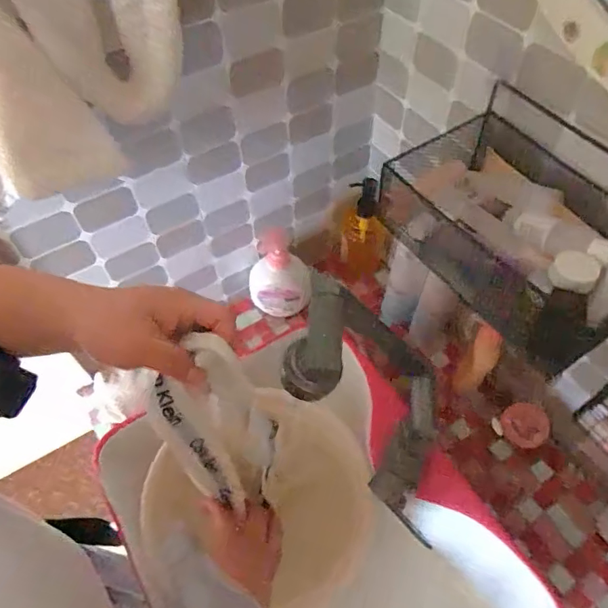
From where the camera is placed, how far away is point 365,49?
0.635 m

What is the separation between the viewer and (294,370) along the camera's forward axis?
0.368m

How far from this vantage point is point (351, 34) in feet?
2.000

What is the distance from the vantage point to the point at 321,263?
2.797ft

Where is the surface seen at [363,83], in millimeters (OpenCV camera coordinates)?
(82, -305, 673)

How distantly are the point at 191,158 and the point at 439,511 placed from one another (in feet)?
1.686

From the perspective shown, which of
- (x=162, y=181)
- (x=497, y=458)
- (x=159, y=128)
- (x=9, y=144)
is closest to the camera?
(x=9, y=144)

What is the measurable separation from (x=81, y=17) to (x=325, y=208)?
18.84 inches

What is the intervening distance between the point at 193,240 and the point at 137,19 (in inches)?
13.42

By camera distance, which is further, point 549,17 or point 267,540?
point 267,540

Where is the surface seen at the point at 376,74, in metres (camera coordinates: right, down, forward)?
(0.101, -0.319, 0.677)

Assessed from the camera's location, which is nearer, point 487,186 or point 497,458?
point 487,186

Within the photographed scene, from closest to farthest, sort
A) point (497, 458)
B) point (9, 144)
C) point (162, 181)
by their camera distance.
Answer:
1. point (9, 144)
2. point (162, 181)
3. point (497, 458)

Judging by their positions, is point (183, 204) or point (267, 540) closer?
point (267, 540)

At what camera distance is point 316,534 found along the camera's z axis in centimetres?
59.0

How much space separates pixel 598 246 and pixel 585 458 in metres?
0.354

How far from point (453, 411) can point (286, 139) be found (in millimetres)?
484

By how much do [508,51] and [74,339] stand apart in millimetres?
487

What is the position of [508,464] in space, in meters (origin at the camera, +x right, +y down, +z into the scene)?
(0.303, 0.237, 0.718)

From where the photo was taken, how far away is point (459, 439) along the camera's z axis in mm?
758

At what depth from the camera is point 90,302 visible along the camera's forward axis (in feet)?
1.160

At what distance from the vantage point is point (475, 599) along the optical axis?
519 millimetres

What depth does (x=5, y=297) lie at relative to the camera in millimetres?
349
